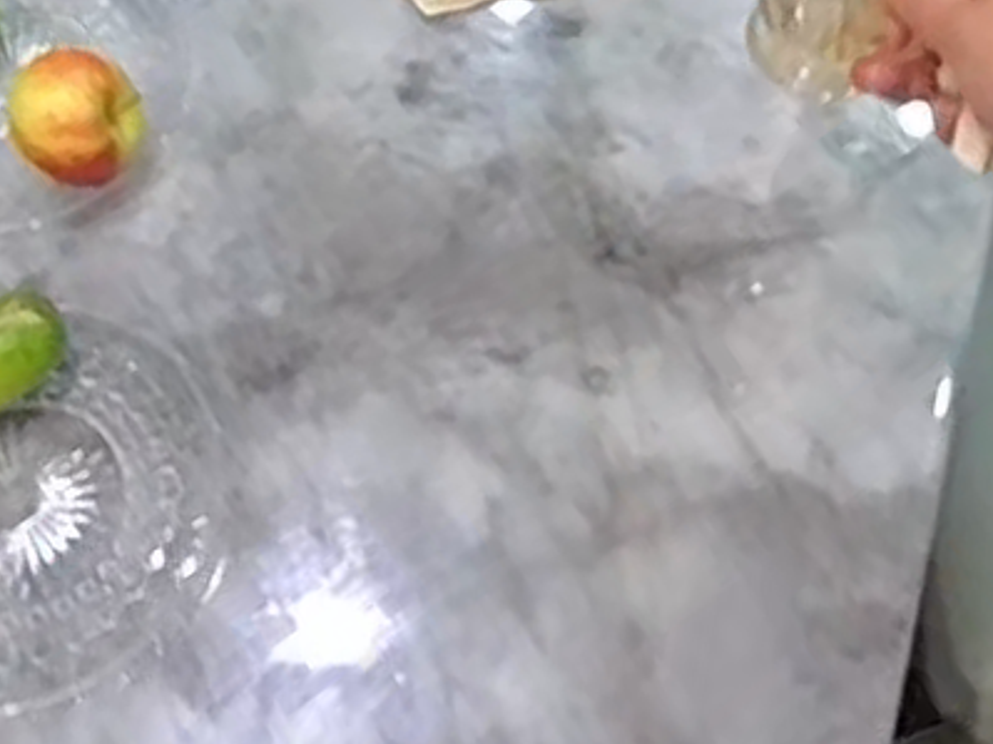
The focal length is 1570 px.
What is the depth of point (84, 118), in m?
0.764
